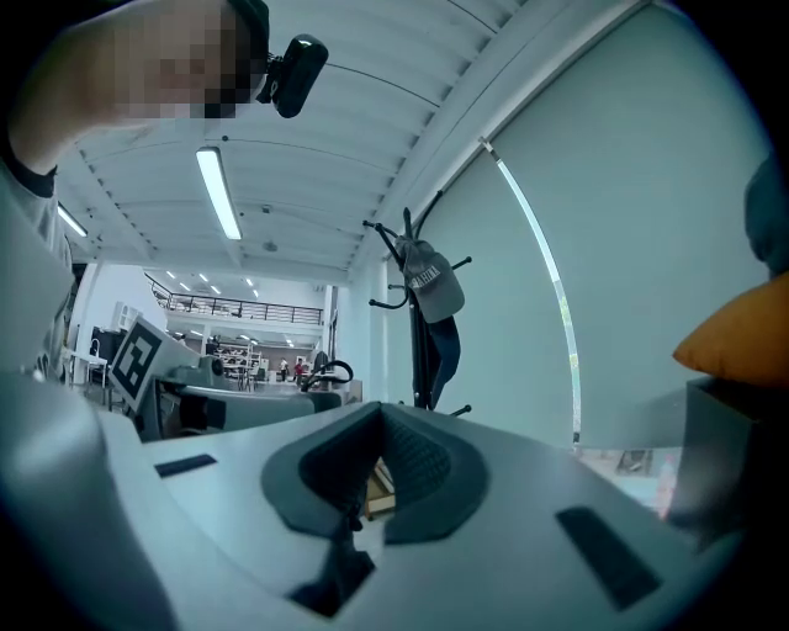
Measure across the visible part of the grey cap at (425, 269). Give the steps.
True span: about 21.8 cm
Edge pixels: (410, 239), (449, 316)
Span in pixels = sqrt((449 - 410)^2 + (316 - 239)^2) = 86 px
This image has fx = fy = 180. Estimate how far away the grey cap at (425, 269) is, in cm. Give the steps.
Depth = focal length * true span / span in pixels = 180 * 21.8 / 86 = 45.6 cm
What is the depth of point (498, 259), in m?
0.94
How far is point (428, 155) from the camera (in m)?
1.21
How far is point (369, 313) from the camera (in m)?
2.24
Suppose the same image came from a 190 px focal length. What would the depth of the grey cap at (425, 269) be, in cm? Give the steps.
Depth = focal length * true span / span in pixels = 190 * 21.8 / 86 = 48.2 cm
